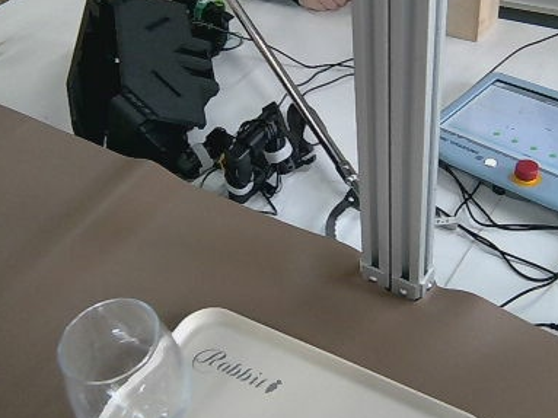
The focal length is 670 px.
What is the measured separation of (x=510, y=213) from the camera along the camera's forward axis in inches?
34.19

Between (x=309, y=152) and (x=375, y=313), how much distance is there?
1.208 feet

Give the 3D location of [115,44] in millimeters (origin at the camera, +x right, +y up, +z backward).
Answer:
(-242, 244, -991)

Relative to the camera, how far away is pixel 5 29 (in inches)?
55.76

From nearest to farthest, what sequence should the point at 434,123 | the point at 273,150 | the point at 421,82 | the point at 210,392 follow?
the point at 421,82 → the point at 434,123 → the point at 210,392 → the point at 273,150

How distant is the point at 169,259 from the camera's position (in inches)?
28.99

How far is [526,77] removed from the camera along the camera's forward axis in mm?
1083

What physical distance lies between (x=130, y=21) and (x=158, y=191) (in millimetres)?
324

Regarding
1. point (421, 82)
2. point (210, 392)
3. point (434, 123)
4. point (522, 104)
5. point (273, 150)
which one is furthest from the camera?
point (522, 104)

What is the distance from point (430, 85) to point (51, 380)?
439mm

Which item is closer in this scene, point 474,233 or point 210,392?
point 210,392

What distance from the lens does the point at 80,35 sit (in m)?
1.051

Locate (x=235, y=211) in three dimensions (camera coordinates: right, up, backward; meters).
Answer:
(-0.050, -0.003, -0.776)

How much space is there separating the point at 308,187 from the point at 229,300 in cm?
30.6

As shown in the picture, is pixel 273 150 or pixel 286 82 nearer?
pixel 273 150

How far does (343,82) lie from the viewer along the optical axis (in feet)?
3.748

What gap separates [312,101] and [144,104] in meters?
0.308

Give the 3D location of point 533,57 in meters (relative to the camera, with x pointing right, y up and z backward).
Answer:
(0.430, 0.256, -1.121)

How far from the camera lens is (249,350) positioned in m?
0.638

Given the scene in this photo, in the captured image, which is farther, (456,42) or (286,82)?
(456,42)

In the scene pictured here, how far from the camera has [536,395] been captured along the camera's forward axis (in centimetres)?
57.1

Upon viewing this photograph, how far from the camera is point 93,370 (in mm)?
428

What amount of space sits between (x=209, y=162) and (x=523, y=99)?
478mm
